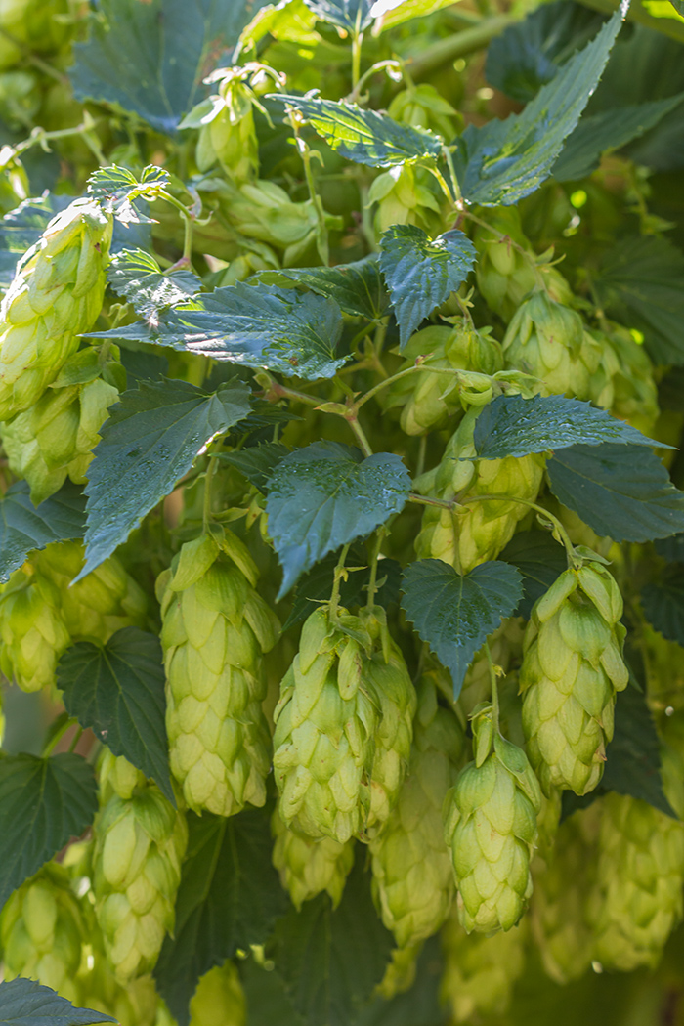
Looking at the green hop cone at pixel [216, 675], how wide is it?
0.023 m
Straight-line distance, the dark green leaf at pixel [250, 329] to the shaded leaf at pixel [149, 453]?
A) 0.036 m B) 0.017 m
A
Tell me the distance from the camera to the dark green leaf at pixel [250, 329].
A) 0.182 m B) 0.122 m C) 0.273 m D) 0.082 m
C
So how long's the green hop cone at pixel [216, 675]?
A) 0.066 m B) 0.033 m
A
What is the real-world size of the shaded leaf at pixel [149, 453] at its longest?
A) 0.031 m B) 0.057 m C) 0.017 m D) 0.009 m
B
